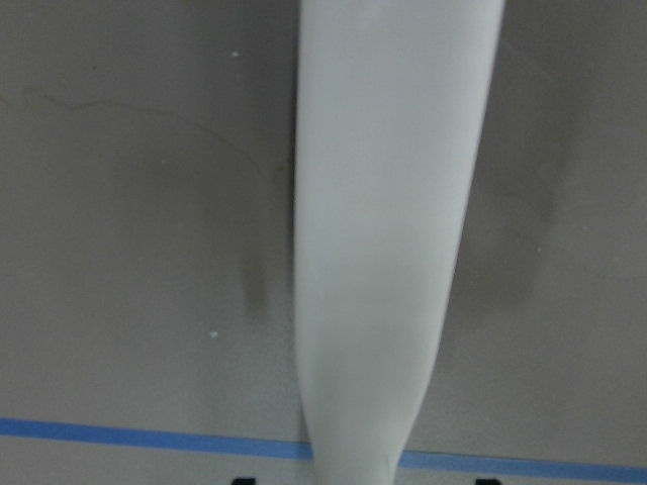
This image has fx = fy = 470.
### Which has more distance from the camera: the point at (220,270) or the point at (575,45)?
The point at (220,270) is more distant.

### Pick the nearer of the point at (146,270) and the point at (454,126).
the point at (454,126)

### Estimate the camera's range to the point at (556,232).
Somewhere near 16.7 centimeters.

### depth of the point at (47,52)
Roughly 14.3 centimeters from the viewpoint.

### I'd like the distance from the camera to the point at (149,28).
The camera is 14.0 centimeters from the point at (149,28).

